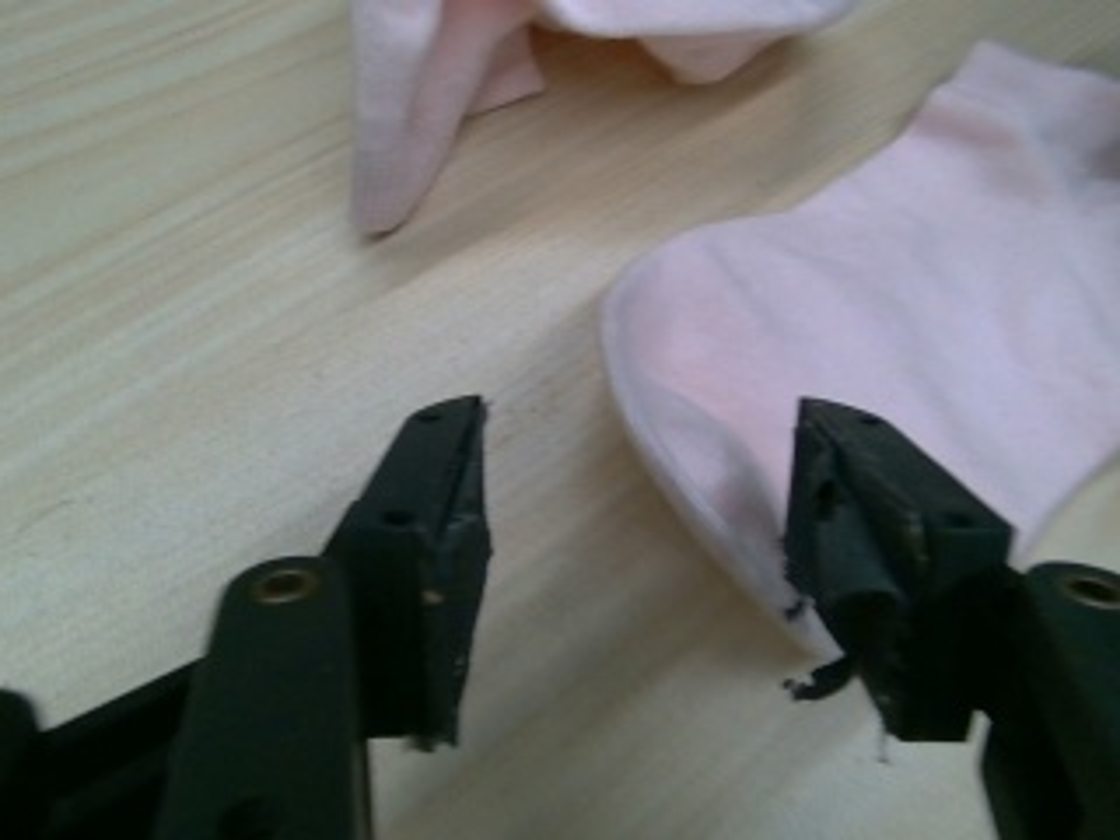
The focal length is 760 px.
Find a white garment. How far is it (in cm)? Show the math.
Position in the image: (999, 295)
Edge pixels: (865, 164), (1070, 490)
Apparent size = √((1070 - 865)² + (490 - 164)²) = 385 px
Real size ≈ 8.4 cm
Depth = focal length · real size / apparent size = 760 · 8.4 / 385 = 16.6 cm
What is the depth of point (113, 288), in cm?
14.3
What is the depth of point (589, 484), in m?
0.136
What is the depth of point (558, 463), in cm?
13.7
